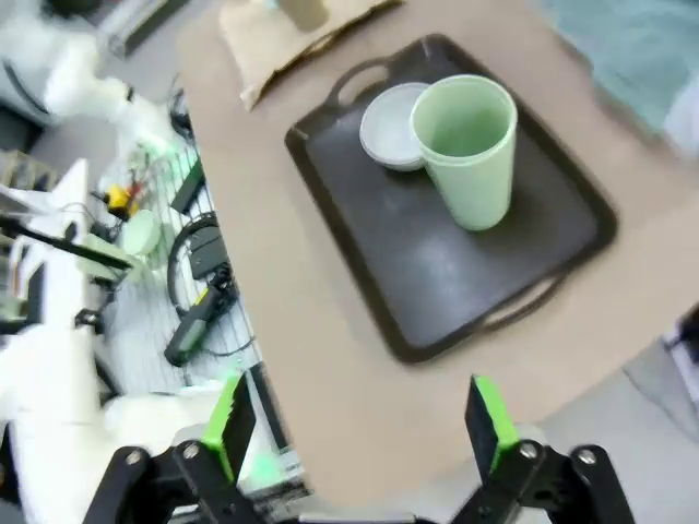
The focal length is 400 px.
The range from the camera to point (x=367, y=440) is 42 centimetres.
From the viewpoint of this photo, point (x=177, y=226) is 85 centimetres away.
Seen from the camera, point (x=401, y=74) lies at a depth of 53 centimetres.
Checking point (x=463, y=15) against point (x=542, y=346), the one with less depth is point (x=542, y=346).
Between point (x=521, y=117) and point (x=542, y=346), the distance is 27 centimetres.
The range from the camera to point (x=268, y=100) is 63 centimetres.
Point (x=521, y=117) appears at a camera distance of 43 centimetres.
